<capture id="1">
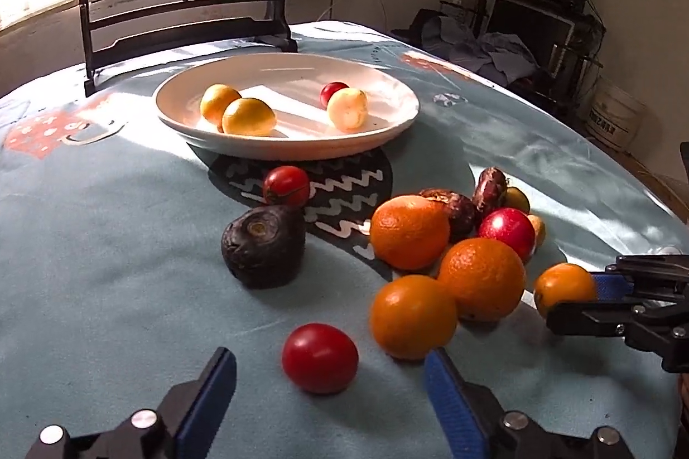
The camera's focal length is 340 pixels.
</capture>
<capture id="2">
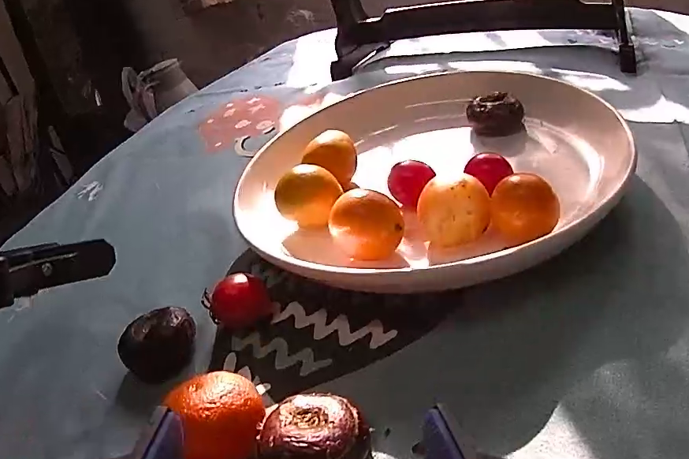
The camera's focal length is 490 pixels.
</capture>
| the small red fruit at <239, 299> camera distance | 25.0 cm. |
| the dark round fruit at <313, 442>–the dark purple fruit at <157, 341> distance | 11.4 cm. |
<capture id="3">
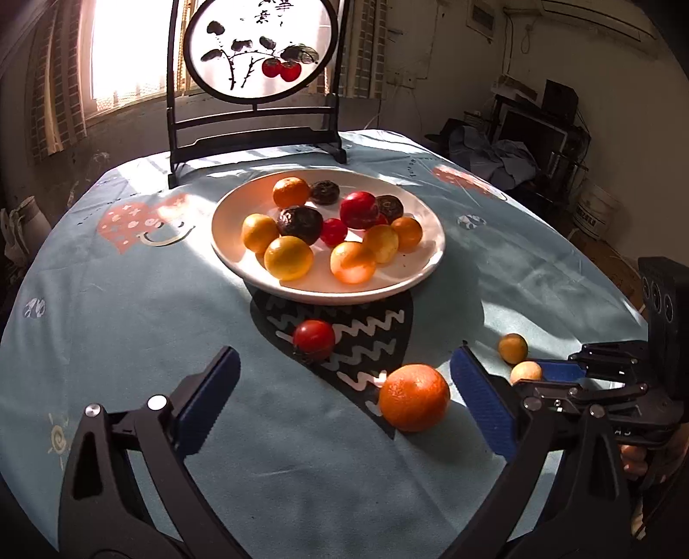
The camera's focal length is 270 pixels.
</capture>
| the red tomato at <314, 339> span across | 3.0 cm. |
